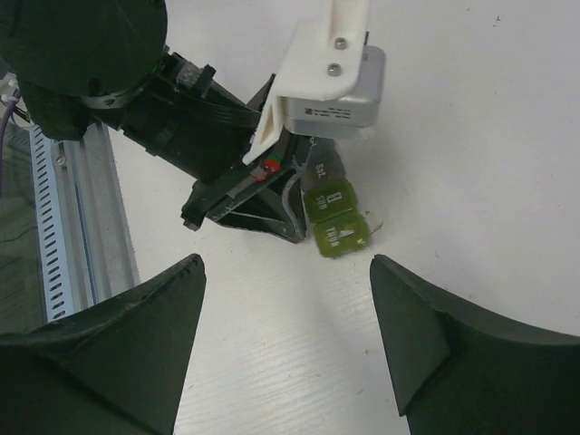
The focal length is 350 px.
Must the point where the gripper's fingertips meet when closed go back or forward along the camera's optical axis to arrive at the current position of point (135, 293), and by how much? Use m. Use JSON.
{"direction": "back", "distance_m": 0.049}

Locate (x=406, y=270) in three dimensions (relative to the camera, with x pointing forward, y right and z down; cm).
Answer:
(12.2, 4.0, 1.8)

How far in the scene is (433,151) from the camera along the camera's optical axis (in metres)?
0.297

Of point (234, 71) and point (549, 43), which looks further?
point (234, 71)

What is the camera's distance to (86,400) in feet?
0.213

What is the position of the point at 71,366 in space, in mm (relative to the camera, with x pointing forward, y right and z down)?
(59, -38, 25)

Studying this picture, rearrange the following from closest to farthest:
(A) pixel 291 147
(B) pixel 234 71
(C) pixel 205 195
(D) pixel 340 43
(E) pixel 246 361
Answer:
(D) pixel 340 43, (A) pixel 291 147, (C) pixel 205 195, (E) pixel 246 361, (B) pixel 234 71

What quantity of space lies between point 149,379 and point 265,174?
11.9 cm

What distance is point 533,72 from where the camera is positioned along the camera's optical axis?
0.946 ft

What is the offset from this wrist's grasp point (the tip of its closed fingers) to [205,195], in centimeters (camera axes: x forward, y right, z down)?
(6.7, -5.1, -3.3)

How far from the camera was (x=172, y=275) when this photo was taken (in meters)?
0.114

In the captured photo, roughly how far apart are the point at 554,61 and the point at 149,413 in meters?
0.366

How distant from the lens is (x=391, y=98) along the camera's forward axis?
0.322 meters

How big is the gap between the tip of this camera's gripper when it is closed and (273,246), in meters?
0.171

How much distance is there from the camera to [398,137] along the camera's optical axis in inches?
12.20

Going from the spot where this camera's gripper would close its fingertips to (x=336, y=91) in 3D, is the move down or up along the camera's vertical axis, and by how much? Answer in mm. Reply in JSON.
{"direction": "up", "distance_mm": 70}

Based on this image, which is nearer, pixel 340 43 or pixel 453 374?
pixel 453 374

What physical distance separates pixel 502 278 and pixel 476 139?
11.4 centimetres

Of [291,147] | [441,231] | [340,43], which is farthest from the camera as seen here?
[441,231]

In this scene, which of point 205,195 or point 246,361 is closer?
point 205,195

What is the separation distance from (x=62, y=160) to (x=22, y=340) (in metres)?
0.461

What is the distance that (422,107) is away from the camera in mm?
310

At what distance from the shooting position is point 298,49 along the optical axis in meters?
0.153

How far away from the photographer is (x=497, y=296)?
0.836ft

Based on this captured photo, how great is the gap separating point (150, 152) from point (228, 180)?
0.166 feet

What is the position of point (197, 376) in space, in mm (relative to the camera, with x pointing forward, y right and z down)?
(311, -84, 139)

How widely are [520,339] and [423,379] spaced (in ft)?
0.119
